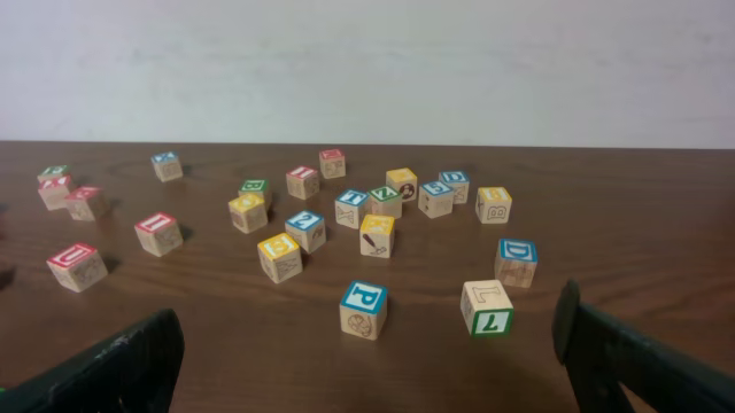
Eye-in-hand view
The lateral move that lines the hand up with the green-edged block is 9 cm to the right.
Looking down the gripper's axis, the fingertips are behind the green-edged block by 15 cm.
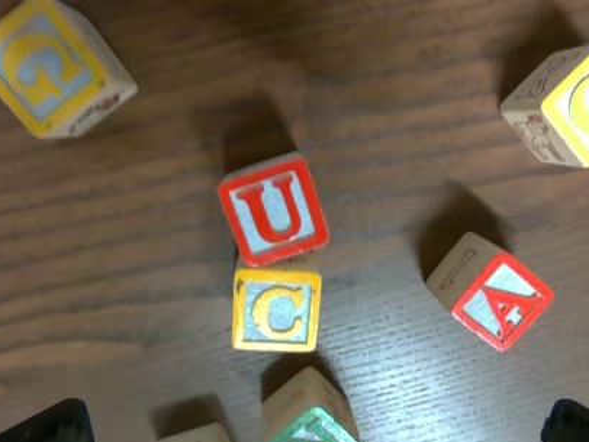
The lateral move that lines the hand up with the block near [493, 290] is 7 cm to the right.
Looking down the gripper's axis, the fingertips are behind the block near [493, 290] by 8 cm.
